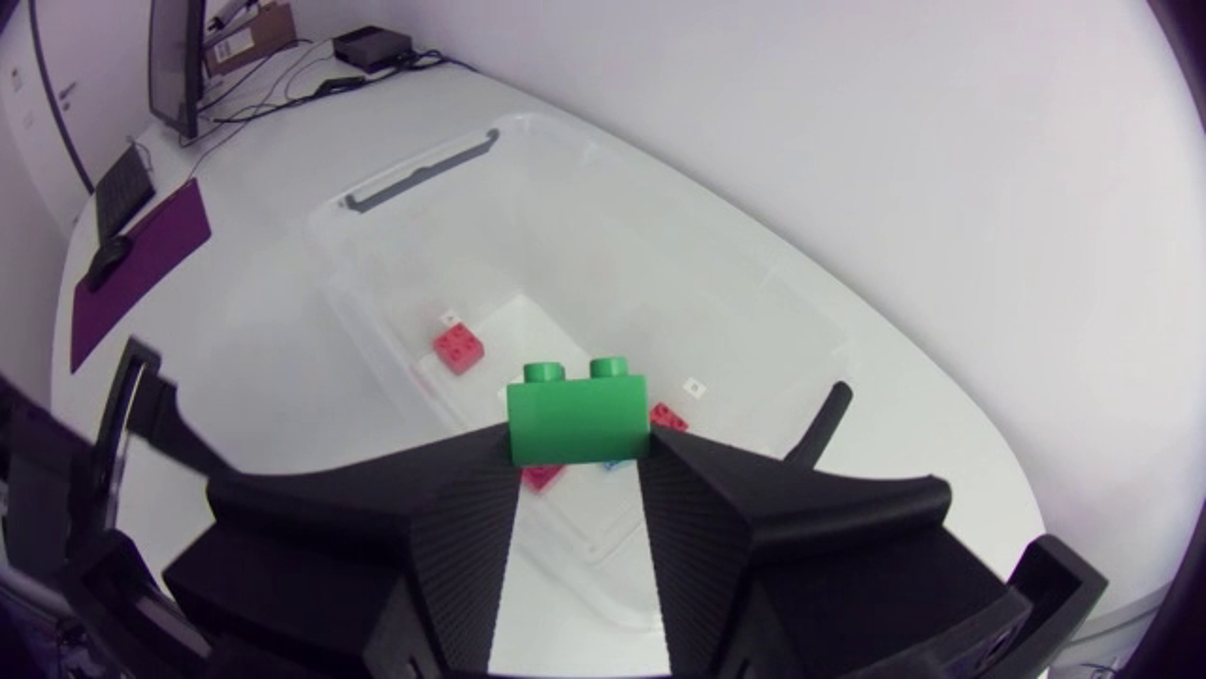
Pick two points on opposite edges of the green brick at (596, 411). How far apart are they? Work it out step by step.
Physical size ~ 3.3 cm
Edges: (507, 417), (649, 408)
Apparent size = sqrt((649 - 507)**2 + (417 - 408)**2) = 142 px
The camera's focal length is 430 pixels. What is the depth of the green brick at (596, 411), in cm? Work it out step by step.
Depth = focal length * physical size / apparent size = 430 * 3.3 / 142 = 10.0 cm
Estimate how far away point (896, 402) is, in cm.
37.7
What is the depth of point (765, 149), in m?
0.467
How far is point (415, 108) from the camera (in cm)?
62.7
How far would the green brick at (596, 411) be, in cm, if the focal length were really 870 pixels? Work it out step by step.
Depth = focal length * physical size / apparent size = 870 * 3.3 / 142 = 20.2 cm
